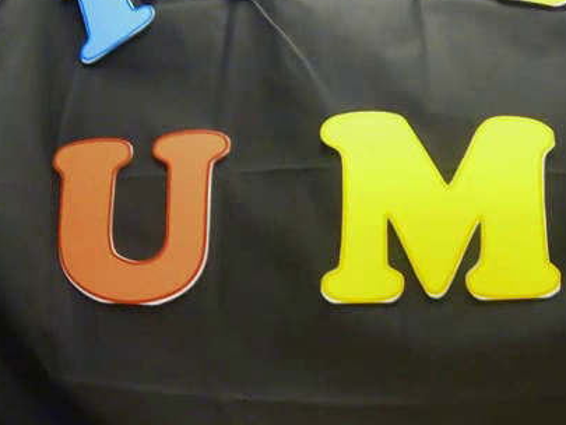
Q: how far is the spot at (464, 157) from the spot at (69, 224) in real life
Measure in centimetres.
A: 62 cm
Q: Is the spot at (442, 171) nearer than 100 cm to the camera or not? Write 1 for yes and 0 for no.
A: 1
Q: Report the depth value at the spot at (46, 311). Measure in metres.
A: 0.66 m
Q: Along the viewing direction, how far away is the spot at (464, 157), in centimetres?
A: 59 cm
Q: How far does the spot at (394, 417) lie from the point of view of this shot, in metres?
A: 0.56 m
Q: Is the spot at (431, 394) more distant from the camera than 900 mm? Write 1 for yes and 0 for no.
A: 0
